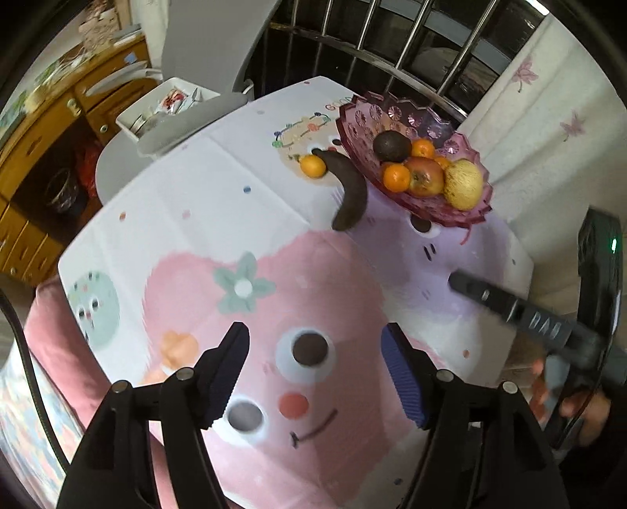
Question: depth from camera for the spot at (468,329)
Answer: 11.9 in

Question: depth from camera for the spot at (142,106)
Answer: 20.0 in

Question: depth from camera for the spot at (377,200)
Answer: 13.4 in

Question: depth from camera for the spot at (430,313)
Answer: 11.8 in

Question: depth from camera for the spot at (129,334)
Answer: 9.1 in

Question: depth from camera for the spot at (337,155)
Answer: 12.7 in

